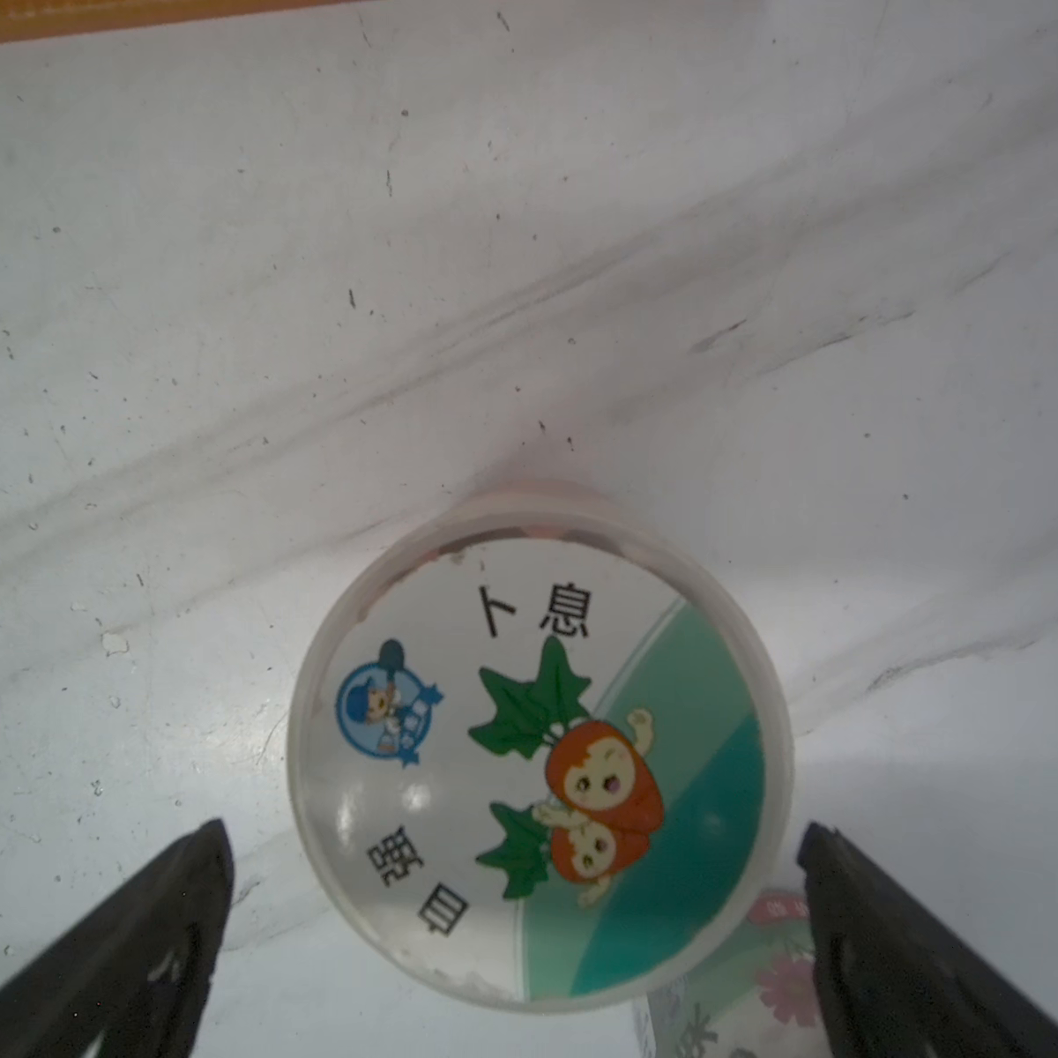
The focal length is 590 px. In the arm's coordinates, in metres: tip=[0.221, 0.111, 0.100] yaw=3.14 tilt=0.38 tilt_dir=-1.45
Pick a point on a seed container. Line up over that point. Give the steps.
Seed container: pixel (542, 760)
Going straight down, the gripper lands at: (515, 858)
Error right in the image ~ 0.004 m
Error up in the image ~ 0.015 m
Image right, in the arm's axes = (cos(yaw), sin(yaw)) = (cos(3.14), sin(3.14)) = (-1.000, 0.002)
Image up, in the arm's axes = (-sin(yaw), cos(yaw)) = (-0.002, -1.000)
Move = error right * image right + error up * image up = 0.004 * (-1.000, 0.002) + 0.015 * (-0.002, -1.000) = (-0.004, -0.015) m
Goal = tip + move = (0.221, 0.111) + (-0.004, -0.015) = (0.217, 0.096) m
Distance to move = sqrt((-0.004)**2 + (-0.015)**2) = 0.016 m
Lined up to begin with (within 0.02 m)? 0.016 < 0.02, so yes
